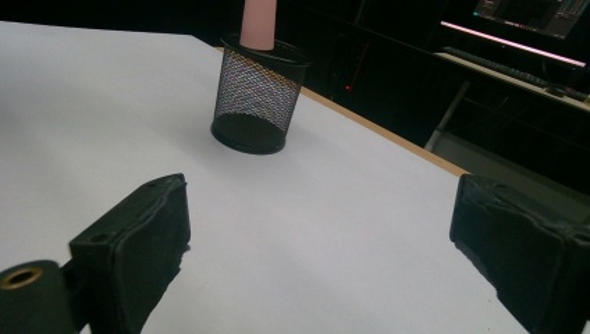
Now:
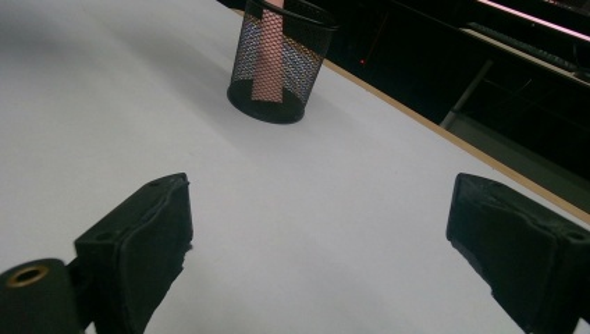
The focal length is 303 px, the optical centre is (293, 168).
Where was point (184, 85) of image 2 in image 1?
[168, 122]
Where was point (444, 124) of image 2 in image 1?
[430, 144]
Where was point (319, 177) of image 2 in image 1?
[301, 204]
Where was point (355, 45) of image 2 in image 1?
[339, 72]
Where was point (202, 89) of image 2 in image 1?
[186, 125]
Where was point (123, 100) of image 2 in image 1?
[107, 141]
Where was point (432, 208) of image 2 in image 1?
[414, 227]
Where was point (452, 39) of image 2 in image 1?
[429, 63]
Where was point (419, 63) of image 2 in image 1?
[401, 86]
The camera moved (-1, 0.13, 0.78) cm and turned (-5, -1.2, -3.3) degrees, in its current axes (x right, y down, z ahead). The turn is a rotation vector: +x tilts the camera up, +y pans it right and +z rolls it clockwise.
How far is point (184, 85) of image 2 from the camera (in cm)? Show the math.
Same point in image 1: (168, 122)
Lens distortion: small
With the camera's turn undone = (168, 122) rotated by (5, 1.2, 3.3) degrees = (177, 88)
Parallax in x = 177 − 184 = -7 px, too small to triangulate
Estimated depth ≈ 29.6 cm
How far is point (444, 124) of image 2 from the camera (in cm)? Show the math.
Same point in image 1: (430, 144)
Lens distortion: small
With the camera's turn undone = (430, 144) rotated by (5, 1.2, 3.3) degrees = (441, 125)
Parallax in x = 441 − 444 = -3 px, too small to triangulate
Estimated depth ≈ 156.3 cm
